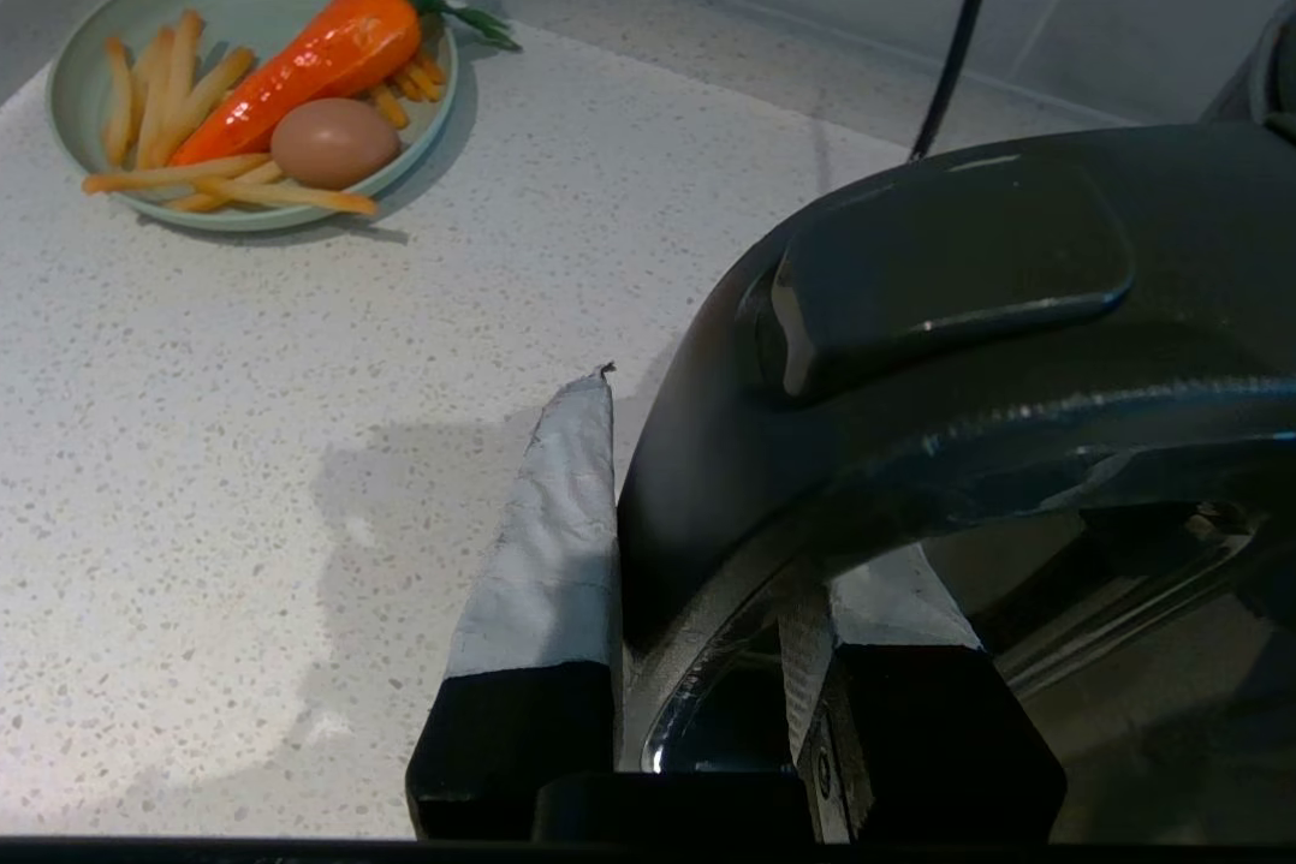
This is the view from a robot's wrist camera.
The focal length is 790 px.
Question: If I poke the orange carrot on its right side, will it slide toward the centre of the photo?
Answer: No

Question: Starting from the centre of the picture, which direction leads toward the egg at (x=333, y=138), right or left?
Answer: Left

